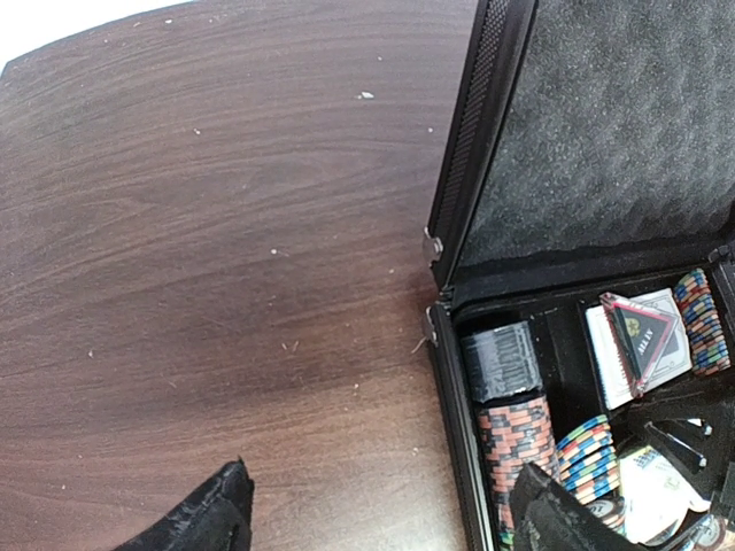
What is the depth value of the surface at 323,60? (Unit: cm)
Roughly 27.2 cm

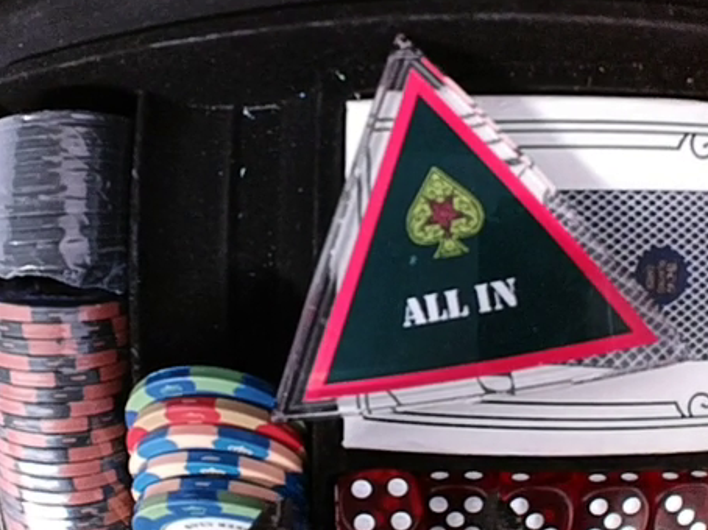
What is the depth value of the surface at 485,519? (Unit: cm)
Roughly 9.0 cm

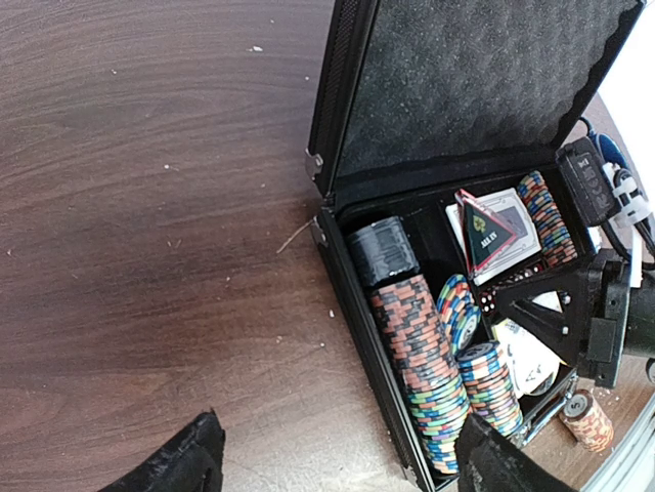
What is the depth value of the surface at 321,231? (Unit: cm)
Roughly 22.0 cm

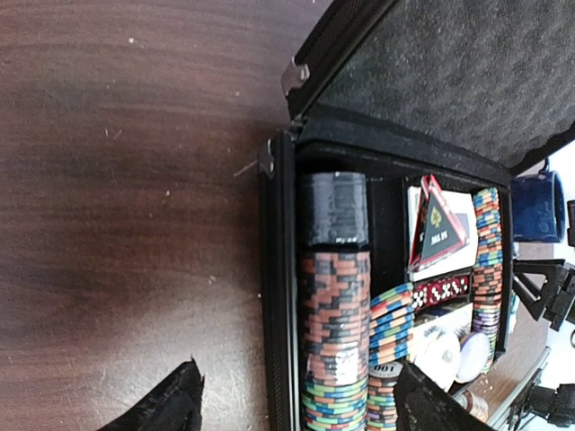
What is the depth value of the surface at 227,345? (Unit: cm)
Roughly 15.3 cm

